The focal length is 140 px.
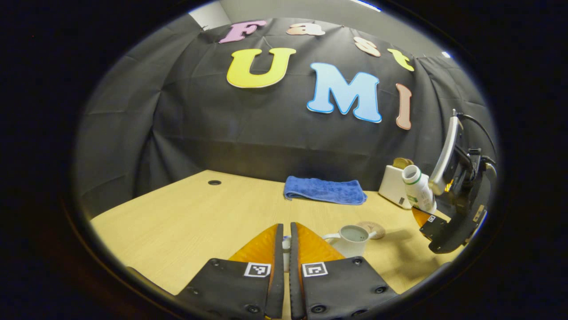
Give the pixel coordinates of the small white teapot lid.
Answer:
[286, 244]

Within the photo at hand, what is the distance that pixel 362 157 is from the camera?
0.61 meters

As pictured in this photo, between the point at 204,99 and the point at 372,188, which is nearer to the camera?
the point at 204,99

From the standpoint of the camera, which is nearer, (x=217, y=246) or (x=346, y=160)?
(x=217, y=246)

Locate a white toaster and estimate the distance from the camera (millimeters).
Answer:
(394, 186), 487 millimeters

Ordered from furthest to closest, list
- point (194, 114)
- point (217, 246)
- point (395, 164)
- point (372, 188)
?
1. point (372, 188)
2. point (194, 114)
3. point (395, 164)
4. point (217, 246)

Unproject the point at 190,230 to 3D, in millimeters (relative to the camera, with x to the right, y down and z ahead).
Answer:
(-213, 168, 236)

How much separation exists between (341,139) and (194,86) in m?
0.80

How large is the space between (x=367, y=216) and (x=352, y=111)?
0.52m

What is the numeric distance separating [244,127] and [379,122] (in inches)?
26.15

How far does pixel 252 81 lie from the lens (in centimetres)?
54.7

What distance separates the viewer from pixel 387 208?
43.6 cm

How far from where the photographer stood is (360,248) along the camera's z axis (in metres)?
0.19

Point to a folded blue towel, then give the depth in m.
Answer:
(326, 190), 0.542 m

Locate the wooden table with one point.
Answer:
(191, 218)

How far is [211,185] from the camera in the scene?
1.682ft

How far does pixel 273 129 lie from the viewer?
61.0cm

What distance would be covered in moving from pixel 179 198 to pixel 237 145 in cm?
37.1

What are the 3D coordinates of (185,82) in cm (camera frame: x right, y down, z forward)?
(-53.9, -50.1, 50.2)

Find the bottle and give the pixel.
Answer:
[417,186]

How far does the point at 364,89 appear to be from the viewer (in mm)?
544

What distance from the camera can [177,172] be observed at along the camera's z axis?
63.6 cm
